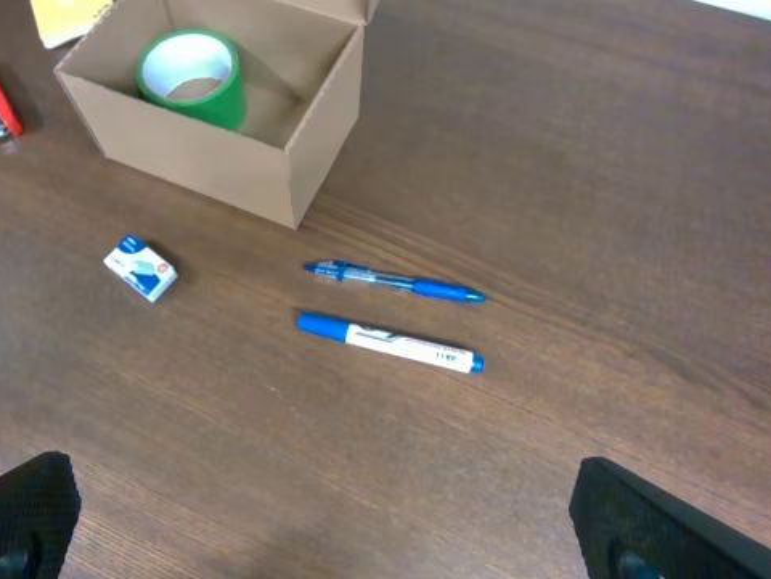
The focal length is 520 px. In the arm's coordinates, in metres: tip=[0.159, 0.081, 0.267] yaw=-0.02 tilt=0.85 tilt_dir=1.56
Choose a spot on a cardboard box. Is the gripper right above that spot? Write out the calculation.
Cardboard box: at (257, 168)
Spot straight below the gripper: (330, 510)
Gap right in the picture ~ -0.052 m
Gap up in the picture ~ 0.224 m
Picture right, in the arm's axes = (cos(yaw), sin(yaw)) = (cos(-0.02), sin(-0.02)) = (1.000, -0.020)
Picture up, in the arm's axes = (-sin(yaw), cos(yaw)) = (0.020, 1.000)
Move = gap right * picture right + gap up * picture up = -0.052 * (1.000, -0.020) + 0.224 * (0.020, 1.000) = (-0.048, 0.225) m
Goal = tip + move = (0.159, 0.081) + (-0.048, 0.225) = (0.111, 0.306) m
Length of the move = sqrt((-0.048)**2 + 0.225**2) = 0.230 m
Lined up (within 0.02 m)? 0.230 >= 0.02, so no
